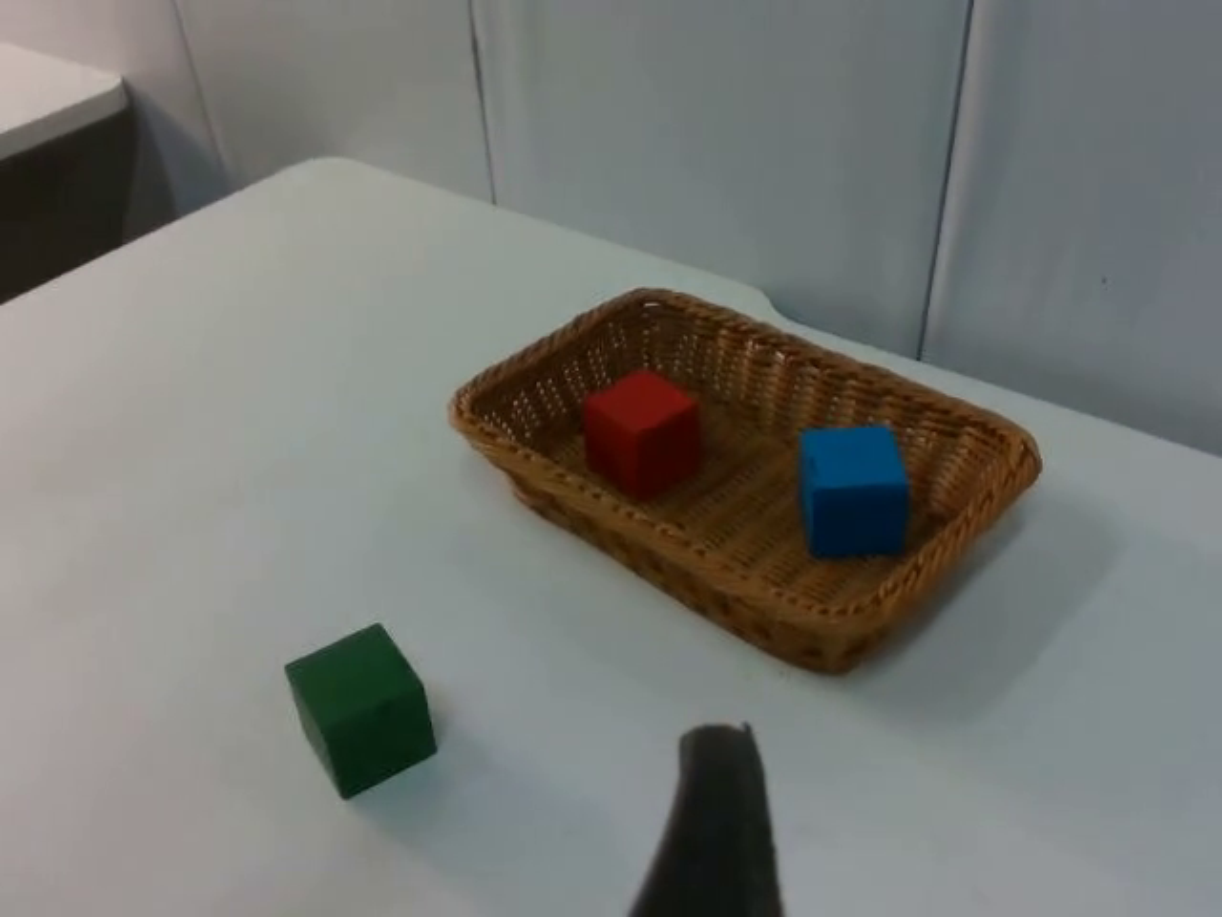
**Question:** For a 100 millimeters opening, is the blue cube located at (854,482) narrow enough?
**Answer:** yes

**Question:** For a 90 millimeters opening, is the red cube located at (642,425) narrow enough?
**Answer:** yes

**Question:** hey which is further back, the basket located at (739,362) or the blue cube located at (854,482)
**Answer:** the basket

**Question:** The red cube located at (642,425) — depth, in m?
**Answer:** 0.652 meters

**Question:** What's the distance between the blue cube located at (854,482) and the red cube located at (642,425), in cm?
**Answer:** 12.3 centimeters

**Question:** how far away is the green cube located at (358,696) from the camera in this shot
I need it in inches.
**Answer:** 20.6 inches

